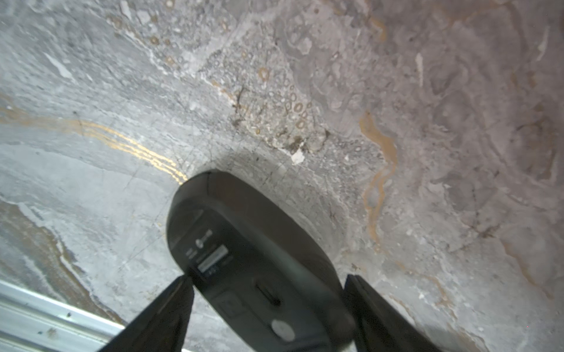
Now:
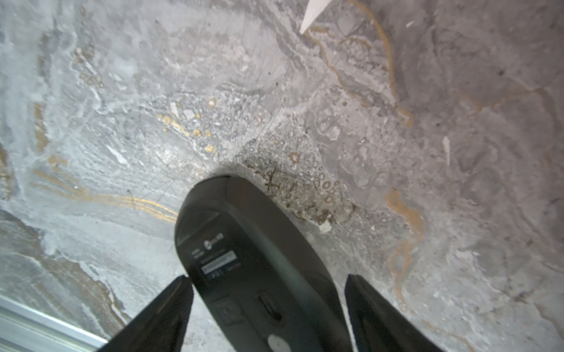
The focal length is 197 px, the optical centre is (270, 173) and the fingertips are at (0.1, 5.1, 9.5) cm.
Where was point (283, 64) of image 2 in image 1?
out of view
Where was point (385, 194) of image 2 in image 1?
[359, 118]
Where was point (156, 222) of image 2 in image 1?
[109, 153]
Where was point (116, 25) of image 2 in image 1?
out of view
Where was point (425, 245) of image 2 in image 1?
[399, 177]
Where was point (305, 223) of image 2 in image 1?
[276, 152]
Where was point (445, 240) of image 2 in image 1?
[417, 171]
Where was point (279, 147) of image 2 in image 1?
[247, 61]
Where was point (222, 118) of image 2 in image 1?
[182, 24]
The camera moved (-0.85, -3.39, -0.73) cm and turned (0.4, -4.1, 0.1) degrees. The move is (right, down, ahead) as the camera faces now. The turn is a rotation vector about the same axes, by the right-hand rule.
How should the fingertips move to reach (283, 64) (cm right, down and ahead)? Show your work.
Same point in image 1: out of view, so can't triangulate
Depth by eye ≈ 8.6 cm
Right of the camera ≈ 0.6 cm
Down from the camera ≈ -4.4 cm
Offset = (right, down, depth) - fingertips = (0.6, -4.4, 8.6) - (0.1, 5.1, 9.5) = (0.5, -9.5, -0.9) cm
Between the fingers? no
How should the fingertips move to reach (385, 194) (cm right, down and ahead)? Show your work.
Same point in image 1: (359, 118)
Lens distortion: small
With the camera's turn undone = (359, 118) rotated by (-0.4, 4.1, -0.1) degrees = (376, 117)
Shift in y = 117 - 194 = -77 px
Pixels from centre = 117 - 173 = -56 px
Depth = (focal length * move down - pixels from centre * move ahead) / shift = (197 * (-3.39) - (-56) * (-0.73)) / (-77) = (-667.83 - 40.88) / (-77) = -708.71 / (-77) = 9.2 cm
Right of the camera = (x - centre x) * depth / focal length = (385 - 270) * 9.2 / 197 = 5.4 cm
Down from the camera = (y - centre y) * depth / focal length = (194 - 173) * 9.2 / 197 = 1.0 cm
Offset = (right, down, depth) - fingertips = (5.4, 1.0, 9.2) - (0.1, 5.1, 9.5) = (5.3, -4.1, -0.3) cm
Between the fingers? no
